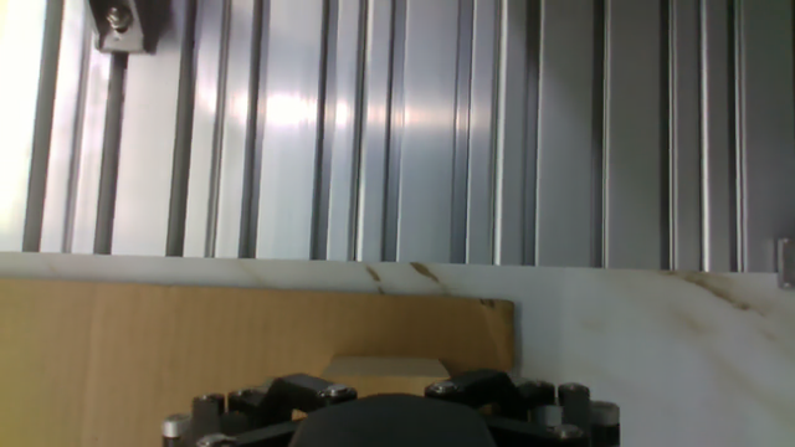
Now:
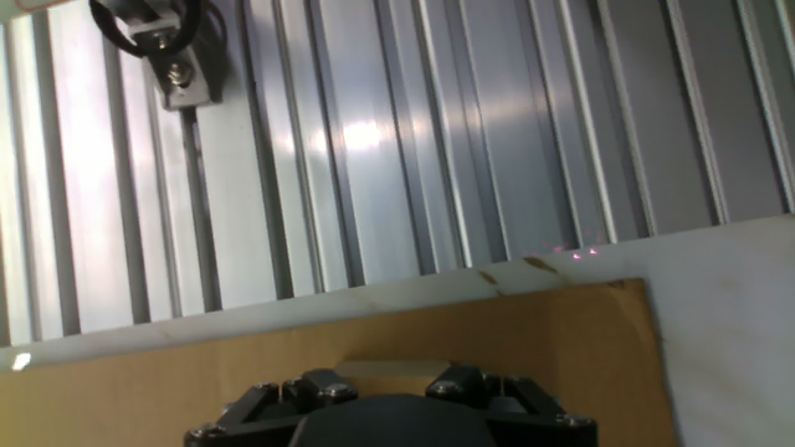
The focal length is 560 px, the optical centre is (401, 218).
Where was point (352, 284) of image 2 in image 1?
[243, 255]
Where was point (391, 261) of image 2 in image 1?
[286, 239]
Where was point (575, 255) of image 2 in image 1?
[458, 269]
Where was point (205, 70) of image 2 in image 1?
[143, 19]
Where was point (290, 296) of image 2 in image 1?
[179, 254]
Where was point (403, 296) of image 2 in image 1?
[288, 275]
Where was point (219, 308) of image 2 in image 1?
[107, 252]
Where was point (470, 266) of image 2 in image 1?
[359, 259]
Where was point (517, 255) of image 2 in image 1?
[405, 256]
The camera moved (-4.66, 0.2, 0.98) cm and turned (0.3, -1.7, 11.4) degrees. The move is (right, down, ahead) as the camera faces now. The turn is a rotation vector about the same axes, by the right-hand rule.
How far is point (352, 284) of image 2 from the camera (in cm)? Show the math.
In image 1: (243, 255)
Lens distortion: small
With the camera's turn undone = (243, 255) rotated by (-0.3, 1.7, -11.4) degrees = (271, 286)
Disparity in x = 271 - 352 = -81 px
Pixels from centre = 271 - 401 = -130 px
Depth = (focal length · move right - pixels from centre · move ahead) / disparity = (560 · (-4.66) - (-130) · 0.98) / (-81) = (-2609.6 - (-127.4)) / (-81) = -2482.2 / (-81) = 30.6 cm
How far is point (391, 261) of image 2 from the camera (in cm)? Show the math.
In image 1: (286, 239)
Lens distortion: small
With the camera's turn undone = (286, 239) rotated by (-0.3, 1.7, -11.4) degrees = (310, 262)
Disparity in x = 310 - 391 = -81 px
Pixels from centre = 310 - 401 = -91 px
Depth = (focal length · move right - pixels from centre · move ahead) / disparity = (560 · (-4.66) - (-91) · 0.98) / (-81) = (-2609.6 - (-89.18)) / (-81) = -2520.42 / (-81) = 31.1 cm
